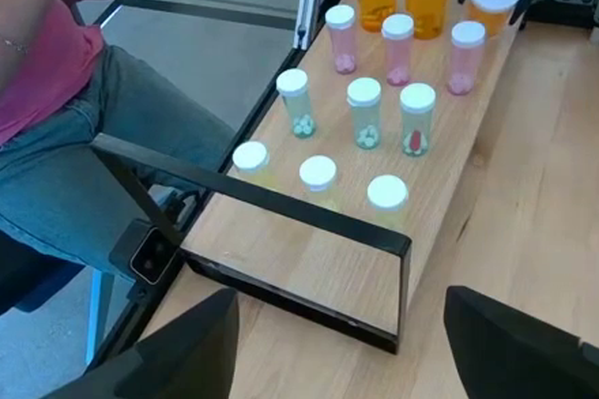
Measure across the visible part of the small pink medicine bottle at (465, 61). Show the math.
Actual span ≈ 6.5 cm
Endpoints: (463, 94), (469, 20)
Span in the image = sqrt((469 - 463)^2 + (94 - 20)^2) = 74 px
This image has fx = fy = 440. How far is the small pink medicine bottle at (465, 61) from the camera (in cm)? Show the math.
Distance = focal length * actual span / span in the image = 440 * 6.5 / 74 = 38.6 cm
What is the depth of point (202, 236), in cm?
38.6
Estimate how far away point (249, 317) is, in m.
0.392
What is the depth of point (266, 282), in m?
0.354
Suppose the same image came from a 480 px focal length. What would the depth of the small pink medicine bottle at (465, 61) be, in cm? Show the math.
Distance = focal length * actual span / span in the image = 480 * 6.5 / 74 = 42.2 cm
